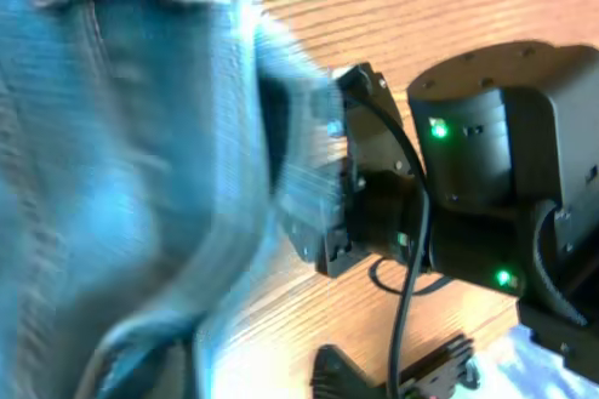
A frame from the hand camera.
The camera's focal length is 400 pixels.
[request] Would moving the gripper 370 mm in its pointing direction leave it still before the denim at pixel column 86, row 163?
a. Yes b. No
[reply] b.
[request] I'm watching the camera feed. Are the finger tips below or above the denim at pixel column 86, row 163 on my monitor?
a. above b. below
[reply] b.
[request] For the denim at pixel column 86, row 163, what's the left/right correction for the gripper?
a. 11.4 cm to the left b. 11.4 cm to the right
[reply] a.
